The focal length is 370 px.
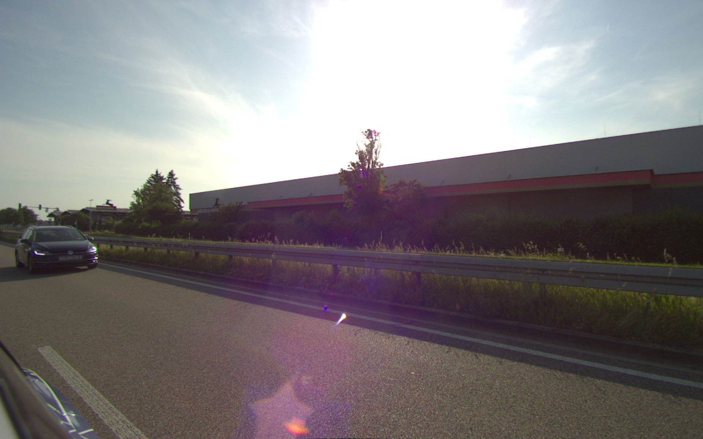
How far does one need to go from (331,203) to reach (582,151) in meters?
27.2

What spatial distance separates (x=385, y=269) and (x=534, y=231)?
74.0ft

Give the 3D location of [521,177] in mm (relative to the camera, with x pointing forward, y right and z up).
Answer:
(35419, 17006, 3790)

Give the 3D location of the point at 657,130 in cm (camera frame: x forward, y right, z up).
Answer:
(2875, 2449, 672)

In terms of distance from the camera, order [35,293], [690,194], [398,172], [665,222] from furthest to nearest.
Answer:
1. [398,172]
2. [690,194]
3. [665,222]
4. [35,293]

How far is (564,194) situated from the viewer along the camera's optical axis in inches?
1302

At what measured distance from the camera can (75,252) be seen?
13247 millimetres

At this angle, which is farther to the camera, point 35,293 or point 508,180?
point 508,180

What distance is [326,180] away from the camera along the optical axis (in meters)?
53.0

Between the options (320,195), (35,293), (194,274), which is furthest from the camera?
(320,195)

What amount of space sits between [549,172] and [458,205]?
9576 millimetres

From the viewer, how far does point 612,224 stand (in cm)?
2276

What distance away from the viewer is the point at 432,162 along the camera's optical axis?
4182 centimetres

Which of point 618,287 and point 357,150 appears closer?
point 618,287

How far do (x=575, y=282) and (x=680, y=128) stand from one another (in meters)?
33.2

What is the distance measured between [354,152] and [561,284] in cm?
3109

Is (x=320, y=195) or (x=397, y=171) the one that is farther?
(x=320, y=195)

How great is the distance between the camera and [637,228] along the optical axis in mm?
21789

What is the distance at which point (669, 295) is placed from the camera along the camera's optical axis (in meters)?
4.31

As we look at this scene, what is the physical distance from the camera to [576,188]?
28868 millimetres

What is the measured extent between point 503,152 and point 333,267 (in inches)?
1322

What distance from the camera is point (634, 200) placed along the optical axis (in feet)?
97.8

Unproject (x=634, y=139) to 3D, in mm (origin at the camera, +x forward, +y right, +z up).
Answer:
(29777, 23524, 6280)
